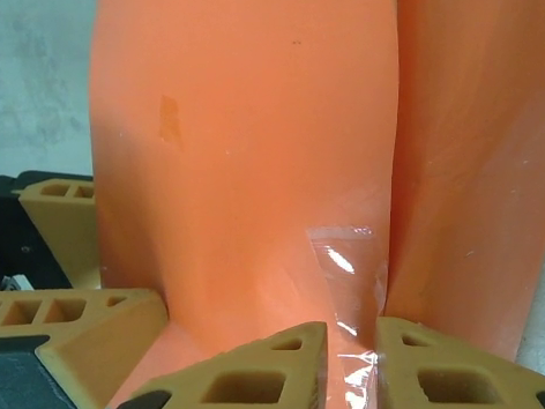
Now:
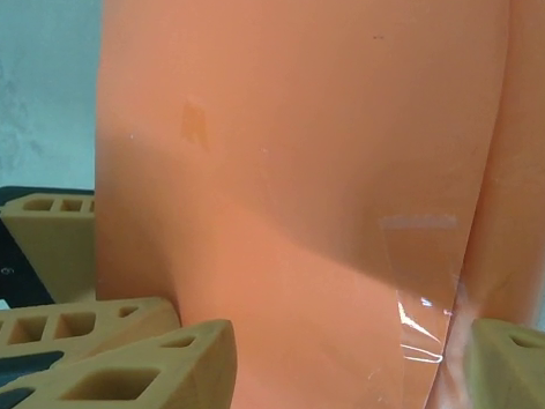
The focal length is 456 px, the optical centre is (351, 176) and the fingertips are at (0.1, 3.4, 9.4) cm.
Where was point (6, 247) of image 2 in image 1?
[25, 228]
